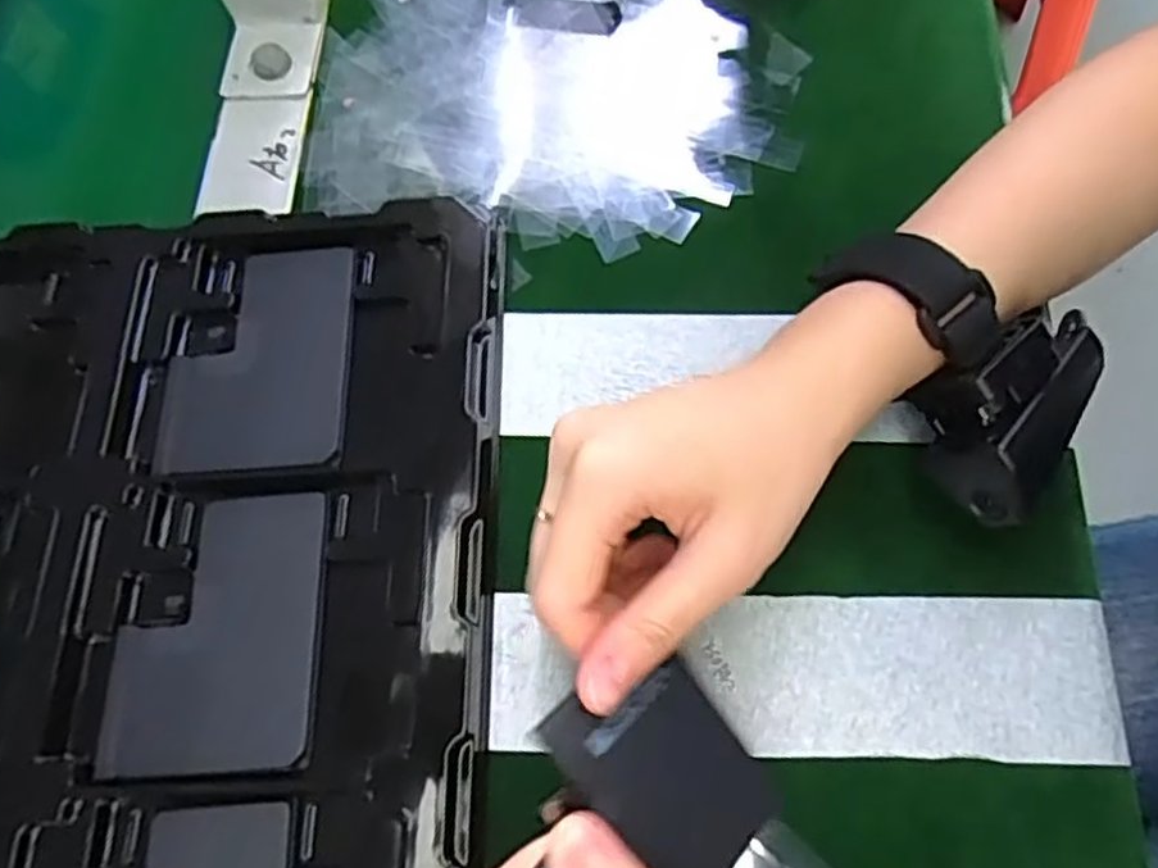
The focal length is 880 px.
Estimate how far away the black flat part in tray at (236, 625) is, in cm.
29.4
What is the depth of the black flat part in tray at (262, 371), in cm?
32.9
